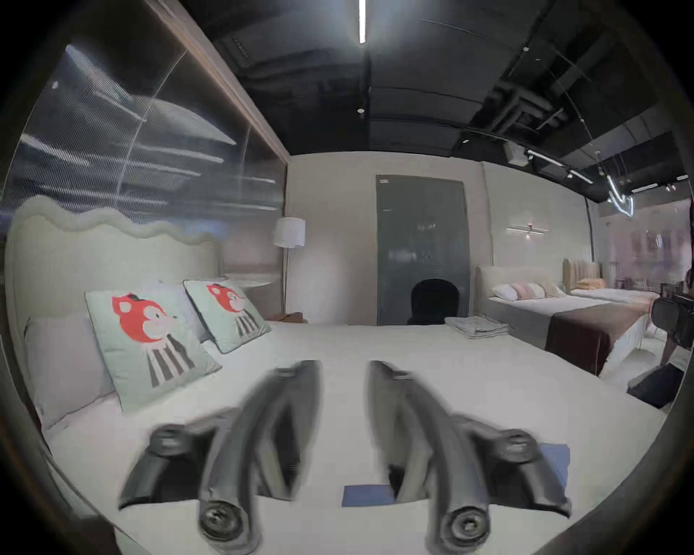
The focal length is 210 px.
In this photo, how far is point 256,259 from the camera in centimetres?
215.4

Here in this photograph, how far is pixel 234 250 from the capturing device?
5.619 feet

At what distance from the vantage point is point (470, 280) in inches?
110.11

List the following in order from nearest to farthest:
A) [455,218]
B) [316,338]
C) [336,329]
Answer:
[316,338] < [336,329] < [455,218]

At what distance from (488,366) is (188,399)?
1.017 meters

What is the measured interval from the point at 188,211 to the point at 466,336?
191.9 centimetres

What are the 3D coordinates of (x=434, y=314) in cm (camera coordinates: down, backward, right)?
(36.1, -186.2, 83.9)

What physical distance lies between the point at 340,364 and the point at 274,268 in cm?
214.6

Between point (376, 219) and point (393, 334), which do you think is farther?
point (376, 219)

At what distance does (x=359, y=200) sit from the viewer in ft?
9.411

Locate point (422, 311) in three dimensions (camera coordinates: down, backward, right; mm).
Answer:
(337, -1916, 733)

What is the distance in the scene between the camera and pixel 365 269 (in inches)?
113.20

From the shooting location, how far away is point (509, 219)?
2.692 m

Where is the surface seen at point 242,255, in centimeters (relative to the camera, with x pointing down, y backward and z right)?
(-21.4, -185.1, -103.6)

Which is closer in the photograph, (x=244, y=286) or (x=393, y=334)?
(x=393, y=334)

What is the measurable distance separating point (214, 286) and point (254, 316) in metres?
0.275

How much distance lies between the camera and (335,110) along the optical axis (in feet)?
9.186

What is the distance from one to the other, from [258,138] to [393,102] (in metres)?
1.627

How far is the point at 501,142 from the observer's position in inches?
104.42

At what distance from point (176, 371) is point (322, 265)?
252.1 centimetres

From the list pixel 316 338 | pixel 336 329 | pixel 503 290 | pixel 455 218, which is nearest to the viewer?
pixel 316 338

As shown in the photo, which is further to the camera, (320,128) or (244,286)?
(320,128)

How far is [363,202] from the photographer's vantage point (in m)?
2.864
